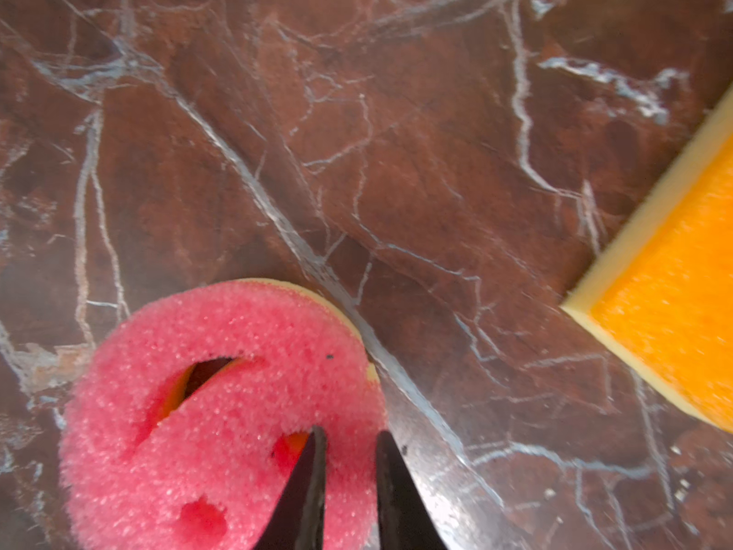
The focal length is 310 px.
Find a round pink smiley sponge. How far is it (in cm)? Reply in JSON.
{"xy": [176, 478], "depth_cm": 9.3}
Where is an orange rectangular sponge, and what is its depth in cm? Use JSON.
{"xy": [683, 296], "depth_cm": 10.8}
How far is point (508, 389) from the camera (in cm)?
13.1
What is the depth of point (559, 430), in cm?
13.3
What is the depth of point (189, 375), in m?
0.102
